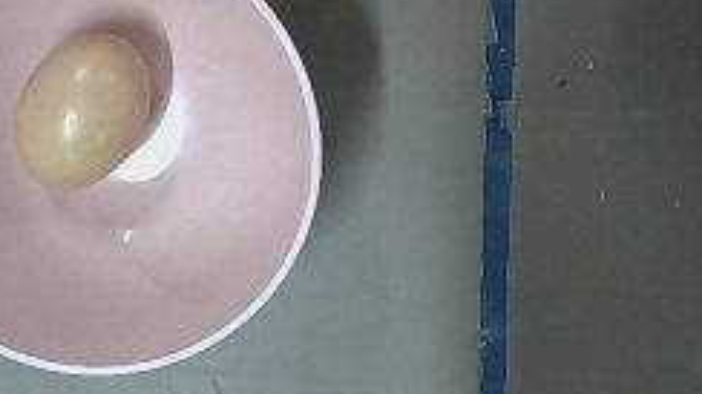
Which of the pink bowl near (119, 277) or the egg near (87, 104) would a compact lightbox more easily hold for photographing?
the egg

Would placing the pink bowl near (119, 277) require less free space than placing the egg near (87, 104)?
no

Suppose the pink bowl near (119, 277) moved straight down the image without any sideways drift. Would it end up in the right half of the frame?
no

